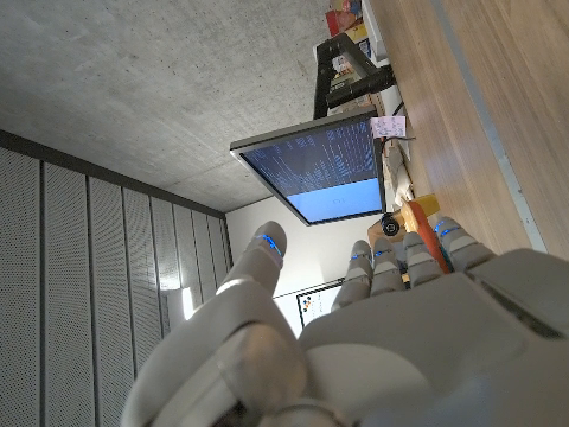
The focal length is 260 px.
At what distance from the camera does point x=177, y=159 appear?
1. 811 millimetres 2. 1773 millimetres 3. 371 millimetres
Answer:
2
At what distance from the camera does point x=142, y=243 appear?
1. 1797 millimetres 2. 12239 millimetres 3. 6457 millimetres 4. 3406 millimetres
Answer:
1
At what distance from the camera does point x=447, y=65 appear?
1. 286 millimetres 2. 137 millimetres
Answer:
1
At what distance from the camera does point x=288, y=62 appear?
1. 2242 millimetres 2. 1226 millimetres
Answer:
2
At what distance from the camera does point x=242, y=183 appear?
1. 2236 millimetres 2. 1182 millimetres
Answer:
1
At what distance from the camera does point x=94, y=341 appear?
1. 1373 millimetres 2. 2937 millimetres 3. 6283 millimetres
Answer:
1
